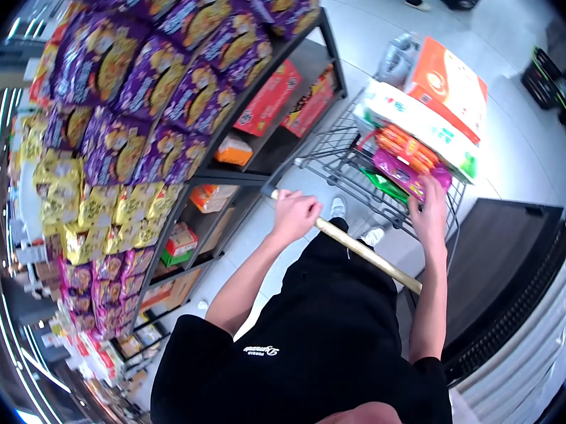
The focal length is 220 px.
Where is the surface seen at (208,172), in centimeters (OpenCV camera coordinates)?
(-28.7, -15.4, 79.1)

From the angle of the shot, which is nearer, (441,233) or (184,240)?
(441,233)

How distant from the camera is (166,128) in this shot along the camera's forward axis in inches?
19.02

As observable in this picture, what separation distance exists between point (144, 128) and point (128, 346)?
293.1 centimetres

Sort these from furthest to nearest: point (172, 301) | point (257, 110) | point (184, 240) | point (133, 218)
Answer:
point (172, 301)
point (184, 240)
point (257, 110)
point (133, 218)

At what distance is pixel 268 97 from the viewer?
32.04 inches

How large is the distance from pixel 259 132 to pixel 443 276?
2.906 ft

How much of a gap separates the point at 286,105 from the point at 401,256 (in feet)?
3.575

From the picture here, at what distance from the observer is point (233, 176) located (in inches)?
36.08

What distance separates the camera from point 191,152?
63.0 centimetres

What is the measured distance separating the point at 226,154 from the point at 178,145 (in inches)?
12.72

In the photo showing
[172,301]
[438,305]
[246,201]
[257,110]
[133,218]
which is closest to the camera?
[438,305]

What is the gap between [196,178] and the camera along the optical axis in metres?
0.770

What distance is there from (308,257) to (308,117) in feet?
2.808

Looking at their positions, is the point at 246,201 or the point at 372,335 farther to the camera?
the point at 246,201

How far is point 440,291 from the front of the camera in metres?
0.325

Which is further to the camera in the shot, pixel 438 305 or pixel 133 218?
pixel 133 218

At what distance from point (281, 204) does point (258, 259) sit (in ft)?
0.422

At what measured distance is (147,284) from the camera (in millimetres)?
1008

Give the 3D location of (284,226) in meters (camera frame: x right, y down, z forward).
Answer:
(0.004, 0.029, 0.447)

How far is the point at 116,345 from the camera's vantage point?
1.770m

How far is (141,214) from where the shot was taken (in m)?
0.648

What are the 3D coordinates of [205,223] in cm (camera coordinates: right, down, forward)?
(-45.5, 6.8, 122.2)
